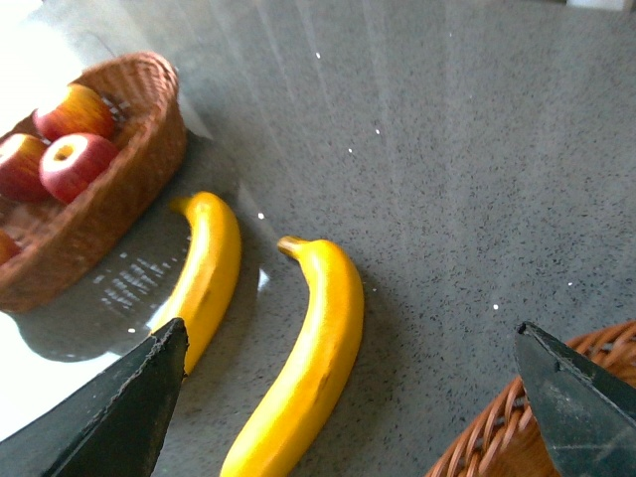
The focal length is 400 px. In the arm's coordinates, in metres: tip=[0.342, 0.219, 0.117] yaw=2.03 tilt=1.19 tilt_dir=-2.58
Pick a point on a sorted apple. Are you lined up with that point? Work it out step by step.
Sorted apple: at (78, 111)
Spot straight below the gripper: (401, 452)
Offset right in the picture ≈ -0.295 m
Offset up in the picture ≈ 0.320 m
Picture right, in the arm's axes = (cos(yaw), sin(yaw)) = (cos(2.03), sin(2.03)) = (-0.443, 0.896)
Picture up, in the arm's axes = (-sin(yaw), cos(yaw)) = (-0.896, -0.443)
Move = offset right × picture right + offset up × picture up = -0.295 × (-0.443, 0.896) + 0.320 × (-0.896, -0.443) = (-0.156, -0.406) m
New position = tip + move = (0.342, 0.219) + (-0.156, -0.406) = (0.186, -0.187) m
Distance to move = √((-0.156)² + (-0.406)²) = 0.435 m
Lined up (within 0.02 m)? 0.435 ≥ 0.02, so no
